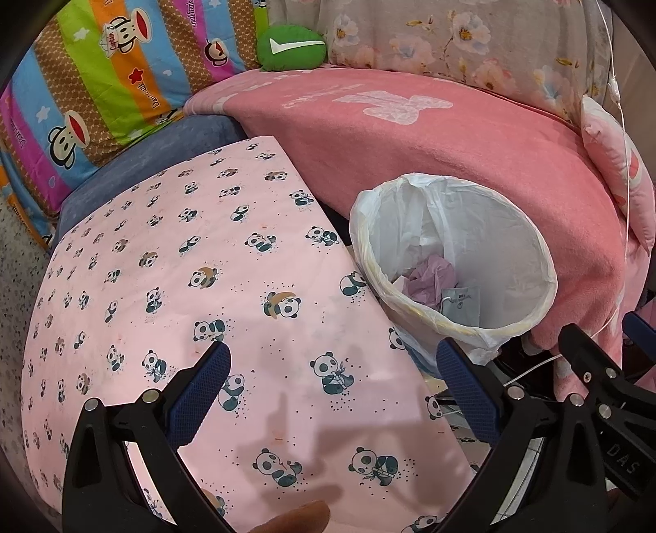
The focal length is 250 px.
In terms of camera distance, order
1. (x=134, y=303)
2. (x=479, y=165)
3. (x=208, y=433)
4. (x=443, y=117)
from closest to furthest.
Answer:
(x=208, y=433) < (x=134, y=303) < (x=479, y=165) < (x=443, y=117)

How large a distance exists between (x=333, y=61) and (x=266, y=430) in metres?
1.386

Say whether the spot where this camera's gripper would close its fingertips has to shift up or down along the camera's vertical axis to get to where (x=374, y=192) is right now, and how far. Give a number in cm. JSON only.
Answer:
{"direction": "up", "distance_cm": 12.4}

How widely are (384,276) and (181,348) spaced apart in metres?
0.201

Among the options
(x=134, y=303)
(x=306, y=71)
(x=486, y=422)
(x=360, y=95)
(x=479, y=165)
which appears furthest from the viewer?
(x=306, y=71)

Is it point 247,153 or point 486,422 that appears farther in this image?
point 247,153

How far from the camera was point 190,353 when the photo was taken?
0.643 ft

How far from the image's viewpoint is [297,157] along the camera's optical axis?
22.17 inches

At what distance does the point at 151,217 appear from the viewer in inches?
13.01

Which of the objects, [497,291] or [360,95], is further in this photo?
[360,95]

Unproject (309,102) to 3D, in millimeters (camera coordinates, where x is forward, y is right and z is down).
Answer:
(483, -56, -377)

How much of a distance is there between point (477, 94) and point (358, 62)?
1.988ft

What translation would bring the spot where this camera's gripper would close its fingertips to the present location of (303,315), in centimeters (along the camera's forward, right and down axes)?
(8.6, -2.6, 0.5)

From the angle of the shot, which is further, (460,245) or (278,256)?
(460,245)

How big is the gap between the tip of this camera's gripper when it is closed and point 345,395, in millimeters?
73

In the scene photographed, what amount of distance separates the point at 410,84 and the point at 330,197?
48.0 cm

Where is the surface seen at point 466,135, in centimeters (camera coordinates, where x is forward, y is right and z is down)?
(36.4, 23.9, -24.1)

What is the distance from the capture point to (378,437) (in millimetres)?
149

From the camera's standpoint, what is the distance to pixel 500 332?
17.1 centimetres

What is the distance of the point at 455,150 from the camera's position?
0.328 m

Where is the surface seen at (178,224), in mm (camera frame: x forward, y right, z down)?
(312, -224, -65)

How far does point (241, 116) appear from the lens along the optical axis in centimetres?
61.6

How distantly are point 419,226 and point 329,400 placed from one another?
0.284 m

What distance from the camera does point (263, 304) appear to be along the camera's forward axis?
225 millimetres

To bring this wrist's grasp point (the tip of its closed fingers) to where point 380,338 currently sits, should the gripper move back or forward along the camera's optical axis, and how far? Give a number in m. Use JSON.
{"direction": "forward", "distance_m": 0.067}

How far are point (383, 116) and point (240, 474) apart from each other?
0.538m

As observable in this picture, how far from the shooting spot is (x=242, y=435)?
0.153 m
